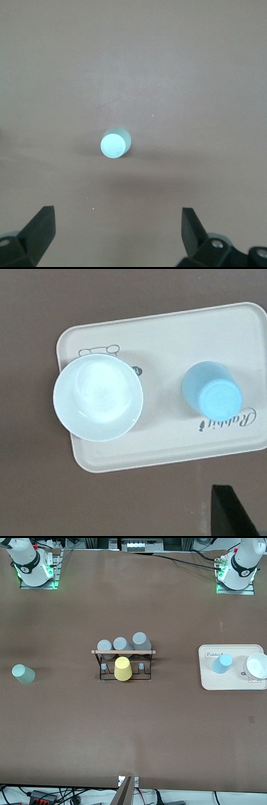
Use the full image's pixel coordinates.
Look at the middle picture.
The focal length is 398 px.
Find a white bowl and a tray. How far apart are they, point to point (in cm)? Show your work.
White bowl: at (98, 397), depth ≈ 56.7 cm
Tray: at (251, 329), depth ≈ 57.2 cm
Gap in the image plane ≈ 24.0 cm
Depth gap = 57.2 − 56.7 = 0.5 cm
Distance = √(gap in the image plane² + depth gap²) = √(24.0² + 0.5²) = 24.0 cm
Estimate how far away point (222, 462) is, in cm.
59.6
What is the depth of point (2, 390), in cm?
58.4
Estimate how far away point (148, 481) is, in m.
0.60
